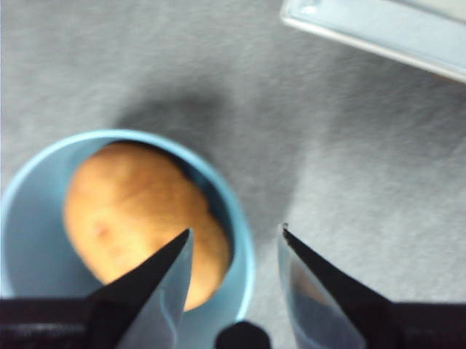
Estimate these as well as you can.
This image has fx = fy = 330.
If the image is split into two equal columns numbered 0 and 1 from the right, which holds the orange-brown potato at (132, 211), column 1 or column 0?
Column 1.
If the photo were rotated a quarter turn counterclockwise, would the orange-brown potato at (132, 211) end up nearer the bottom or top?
Bottom.
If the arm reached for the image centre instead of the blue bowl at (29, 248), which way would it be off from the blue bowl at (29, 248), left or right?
Right.
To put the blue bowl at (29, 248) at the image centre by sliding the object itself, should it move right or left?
Right.
